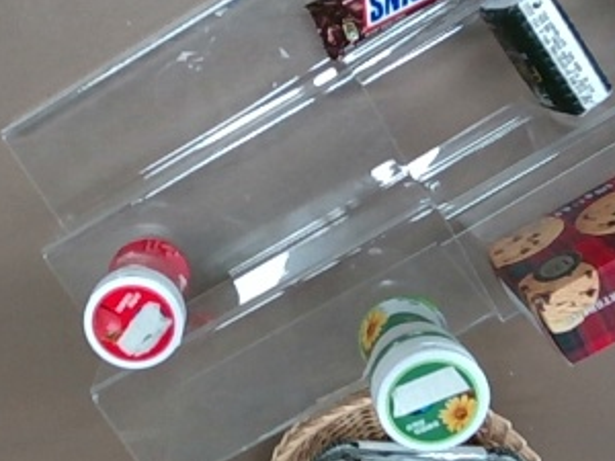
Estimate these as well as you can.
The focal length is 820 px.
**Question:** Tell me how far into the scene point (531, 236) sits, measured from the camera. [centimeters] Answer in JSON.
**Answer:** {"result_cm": 49.0}

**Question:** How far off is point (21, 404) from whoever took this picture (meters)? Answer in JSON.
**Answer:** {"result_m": 0.604}

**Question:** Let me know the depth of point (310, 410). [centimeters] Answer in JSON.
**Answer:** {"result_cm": 57.1}

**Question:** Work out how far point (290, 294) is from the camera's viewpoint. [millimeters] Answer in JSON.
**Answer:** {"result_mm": 492}

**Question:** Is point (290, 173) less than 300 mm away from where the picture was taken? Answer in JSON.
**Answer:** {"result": false}

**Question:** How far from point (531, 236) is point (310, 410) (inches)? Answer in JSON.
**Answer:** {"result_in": 7.8}

